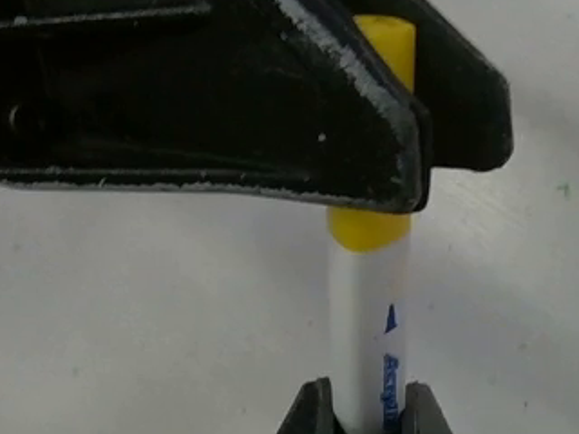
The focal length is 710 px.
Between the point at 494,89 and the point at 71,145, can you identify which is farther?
the point at 71,145

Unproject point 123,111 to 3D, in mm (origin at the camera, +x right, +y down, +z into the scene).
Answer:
(-25, -16, 116)

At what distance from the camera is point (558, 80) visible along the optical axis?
30.9 centimetres

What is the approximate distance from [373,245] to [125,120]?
0.142 feet

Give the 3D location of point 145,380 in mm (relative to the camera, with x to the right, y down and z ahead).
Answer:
(-74, 86, 376)

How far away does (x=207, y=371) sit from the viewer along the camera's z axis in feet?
1.18

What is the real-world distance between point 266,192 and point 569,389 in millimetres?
220

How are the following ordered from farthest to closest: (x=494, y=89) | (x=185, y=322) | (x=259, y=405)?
(x=185, y=322) > (x=259, y=405) > (x=494, y=89)

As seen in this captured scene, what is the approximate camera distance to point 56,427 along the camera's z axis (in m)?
0.40

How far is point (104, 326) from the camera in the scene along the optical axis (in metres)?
0.40

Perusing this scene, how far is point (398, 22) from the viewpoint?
0.298 feet

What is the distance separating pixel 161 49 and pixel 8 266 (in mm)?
374

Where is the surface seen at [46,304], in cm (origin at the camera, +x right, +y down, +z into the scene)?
(-13.8, 5.1, 42.3)

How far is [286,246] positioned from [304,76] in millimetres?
265

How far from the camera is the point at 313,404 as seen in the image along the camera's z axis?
0.12 metres

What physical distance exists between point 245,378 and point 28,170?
9.64 inches

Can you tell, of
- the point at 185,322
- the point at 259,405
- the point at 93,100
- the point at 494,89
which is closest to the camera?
the point at 494,89

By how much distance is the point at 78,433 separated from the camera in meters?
0.39

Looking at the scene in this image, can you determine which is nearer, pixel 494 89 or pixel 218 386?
pixel 494 89

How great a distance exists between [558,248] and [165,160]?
0.22 m

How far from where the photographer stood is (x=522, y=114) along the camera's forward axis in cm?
31.3

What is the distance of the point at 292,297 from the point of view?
13.65 inches

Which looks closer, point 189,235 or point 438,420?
point 438,420
